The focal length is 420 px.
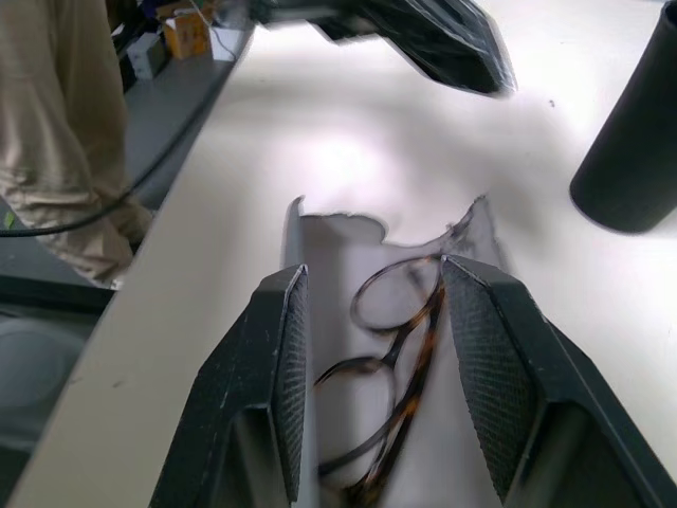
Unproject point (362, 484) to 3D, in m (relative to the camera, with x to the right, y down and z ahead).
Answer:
(0.011, 0.094, 0.170)

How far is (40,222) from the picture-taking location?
804 mm

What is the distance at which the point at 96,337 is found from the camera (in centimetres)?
20.7

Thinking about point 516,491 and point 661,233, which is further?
point 661,233

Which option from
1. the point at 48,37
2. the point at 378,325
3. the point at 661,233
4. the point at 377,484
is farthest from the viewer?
the point at 48,37

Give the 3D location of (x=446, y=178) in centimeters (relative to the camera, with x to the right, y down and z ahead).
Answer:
(7.8, -5.3, 28.8)

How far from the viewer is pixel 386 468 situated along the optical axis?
174mm

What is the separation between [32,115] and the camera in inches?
25.87

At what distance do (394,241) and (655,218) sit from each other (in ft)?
0.552

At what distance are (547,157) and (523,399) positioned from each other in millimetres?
296

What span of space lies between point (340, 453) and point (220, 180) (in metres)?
0.188

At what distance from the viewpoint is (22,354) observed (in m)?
0.308

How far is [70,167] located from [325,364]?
772mm

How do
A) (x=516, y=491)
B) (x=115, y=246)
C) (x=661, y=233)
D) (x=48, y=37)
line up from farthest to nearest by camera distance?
(x=115, y=246) → (x=48, y=37) → (x=661, y=233) → (x=516, y=491)

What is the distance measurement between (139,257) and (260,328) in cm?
19.7

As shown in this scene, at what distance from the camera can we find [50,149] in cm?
71.8

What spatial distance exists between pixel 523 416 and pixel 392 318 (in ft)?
0.513

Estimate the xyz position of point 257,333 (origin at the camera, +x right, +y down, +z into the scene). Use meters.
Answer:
(-0.013, 0.013, 0.070)

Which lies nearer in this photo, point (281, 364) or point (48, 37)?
point (281, 364)

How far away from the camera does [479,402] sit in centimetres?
7.8

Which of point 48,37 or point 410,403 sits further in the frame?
point 48,37

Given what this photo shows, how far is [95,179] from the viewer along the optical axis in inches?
33.87

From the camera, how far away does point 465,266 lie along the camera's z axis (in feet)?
0.304
